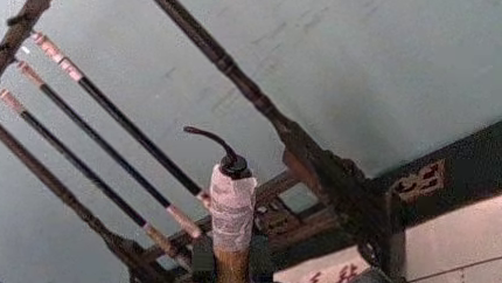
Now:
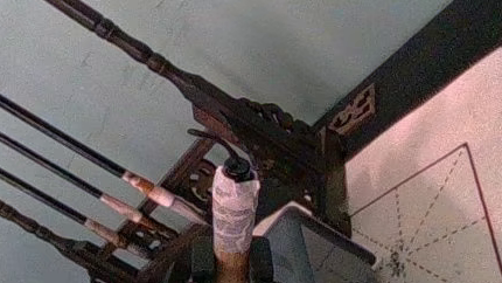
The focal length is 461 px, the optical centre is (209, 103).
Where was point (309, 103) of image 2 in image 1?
[373, 161]
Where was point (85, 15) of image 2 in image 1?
[210, 47]
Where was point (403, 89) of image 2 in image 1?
[475, 174]
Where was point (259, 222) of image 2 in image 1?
[303, 262]
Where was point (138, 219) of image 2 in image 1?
[196, 235]
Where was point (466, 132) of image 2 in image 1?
out of view
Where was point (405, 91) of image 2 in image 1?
[478, 177]
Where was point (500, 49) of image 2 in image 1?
out of view
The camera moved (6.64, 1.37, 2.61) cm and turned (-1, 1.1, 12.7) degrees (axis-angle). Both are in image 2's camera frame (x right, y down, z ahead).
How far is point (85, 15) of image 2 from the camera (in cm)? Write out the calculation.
Match in image 1: (210, 47)
Lens distortion: small
With the camera's turn undone = (210, 47) rotated by (1, -1.1, -12.7) degrees = (188, 41)
Parallax in x = 188 - 85 = 103 px
Pixels from centre = 188 - 209 = -21 px
Depth = (focal length * move right - pixels from centre * move ahead) / parallax = (461 * 6.64 - (-21) * 2.61) / 103 = (3061.04 - (-54.81)) / 103 = 3115.85 / 103 = 30.3 cm
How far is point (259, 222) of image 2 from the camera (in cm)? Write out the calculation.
Match in image 1: (303, 262)
Lens distortion: small
With the camera's turn undone = (303, 262) rotated by (1, -1.1, -12.7) degrees = (325, 229)
Parallax in x = 325 - 259 = 66 px
Pixels from centre = 325 - 209 = 116 px
Depth = (focal length * move right - pixels from centre * move ahead) / parallax = (461 * 6.64 - 116 * 2.61) / 66 = (3061.04 - 302.76) / 66 = 2758.28 / 66 = 41.8 cm
